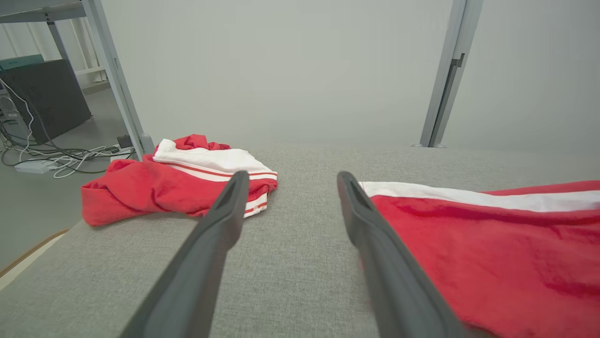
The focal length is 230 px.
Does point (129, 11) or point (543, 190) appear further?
point (129, 11)

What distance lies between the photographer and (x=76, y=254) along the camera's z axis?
24.1 cm

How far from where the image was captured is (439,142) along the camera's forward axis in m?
0.686

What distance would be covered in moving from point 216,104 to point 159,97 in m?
0.207

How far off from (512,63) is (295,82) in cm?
57.0

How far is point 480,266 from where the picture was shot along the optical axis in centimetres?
17.9

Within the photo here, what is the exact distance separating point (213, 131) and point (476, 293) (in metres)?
0.795

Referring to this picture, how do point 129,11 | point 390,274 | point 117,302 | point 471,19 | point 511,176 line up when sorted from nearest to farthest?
point 390,274 < point 117,302 < point 511,176 < point 471,19 < point 129,11

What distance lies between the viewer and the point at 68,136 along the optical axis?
1.470m

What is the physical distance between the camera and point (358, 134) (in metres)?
0.716

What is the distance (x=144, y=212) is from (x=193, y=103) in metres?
0.569

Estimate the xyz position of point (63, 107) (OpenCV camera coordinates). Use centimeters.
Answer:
(-155.3, -38.4, 144.2)

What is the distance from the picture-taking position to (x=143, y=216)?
11.14 inches

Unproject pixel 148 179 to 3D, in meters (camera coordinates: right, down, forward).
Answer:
(-0.186, 0.018, 0.283)

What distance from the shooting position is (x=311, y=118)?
0.715 meters

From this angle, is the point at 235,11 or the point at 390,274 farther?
the point at 235,11

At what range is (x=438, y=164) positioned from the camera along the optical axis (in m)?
0.355

